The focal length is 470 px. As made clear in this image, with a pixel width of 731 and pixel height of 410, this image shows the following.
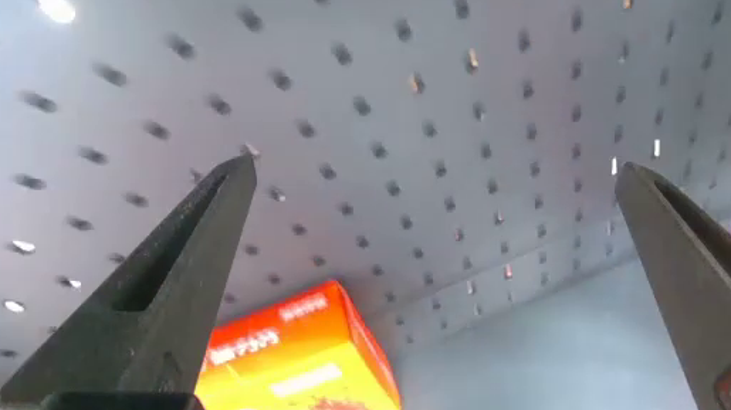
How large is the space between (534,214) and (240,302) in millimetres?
168

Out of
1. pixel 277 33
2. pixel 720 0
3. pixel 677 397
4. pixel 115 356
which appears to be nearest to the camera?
pixel 115 356

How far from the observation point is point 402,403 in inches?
11.50

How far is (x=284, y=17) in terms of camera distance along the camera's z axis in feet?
0.523

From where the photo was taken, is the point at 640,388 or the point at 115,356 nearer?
the point at 115,356

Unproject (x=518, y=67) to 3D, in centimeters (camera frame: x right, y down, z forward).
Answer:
(6.7, -6.0, 19.6)

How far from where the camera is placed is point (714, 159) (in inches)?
10.66

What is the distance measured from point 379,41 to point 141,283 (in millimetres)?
122

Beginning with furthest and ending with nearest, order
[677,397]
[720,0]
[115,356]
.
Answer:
[677,397]
[720,0]
[115,356]

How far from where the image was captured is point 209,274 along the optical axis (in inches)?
4.09

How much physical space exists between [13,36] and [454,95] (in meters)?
0.152

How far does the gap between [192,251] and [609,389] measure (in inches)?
10.29

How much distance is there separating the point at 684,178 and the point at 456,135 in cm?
17.0

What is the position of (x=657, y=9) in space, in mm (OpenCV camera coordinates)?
(129, -86, 194)

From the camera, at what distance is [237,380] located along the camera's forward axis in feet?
0.733

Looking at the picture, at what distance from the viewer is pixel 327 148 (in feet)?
0.652

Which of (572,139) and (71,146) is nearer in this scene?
(71,146)

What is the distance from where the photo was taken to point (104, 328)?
79mm

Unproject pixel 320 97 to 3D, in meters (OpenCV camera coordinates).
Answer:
(-0.017, -0.042, 0.182)

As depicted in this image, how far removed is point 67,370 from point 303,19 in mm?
128

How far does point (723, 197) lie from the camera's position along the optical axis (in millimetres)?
297

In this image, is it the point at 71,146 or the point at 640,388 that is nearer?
the point at 71,146

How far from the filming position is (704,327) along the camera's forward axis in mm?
88
